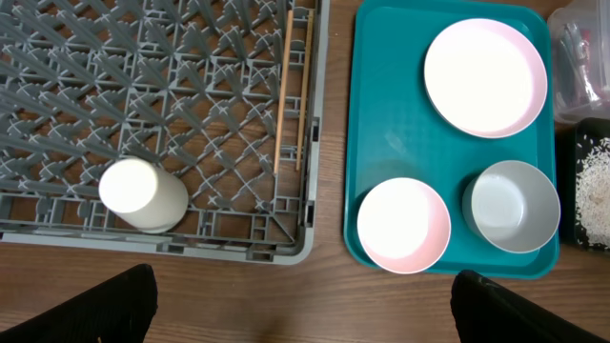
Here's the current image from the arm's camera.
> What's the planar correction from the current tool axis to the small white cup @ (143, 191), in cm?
To line the gripper up with the small white cup @ (143, 191) in its own frame, it should move 15.9 cm left and 7.9 cm down.
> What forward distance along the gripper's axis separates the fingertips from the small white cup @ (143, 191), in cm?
To be level with the small white cup @ (143, 191), the gripper must still advance 19.2 cm.
